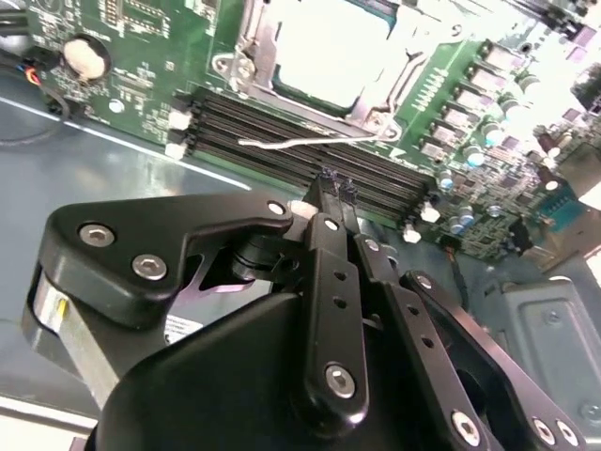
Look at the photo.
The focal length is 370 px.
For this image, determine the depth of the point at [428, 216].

21.2 centimeters from the camera.

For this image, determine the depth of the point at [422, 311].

9.3 centimeters from the camera.

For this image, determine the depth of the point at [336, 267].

9.5 centimeters from the camera.

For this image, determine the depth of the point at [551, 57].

16.3 centimeters from the camera.

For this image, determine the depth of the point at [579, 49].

15.9 centimeters from the camera.

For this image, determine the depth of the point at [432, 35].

16.0 centimeters from the camera.

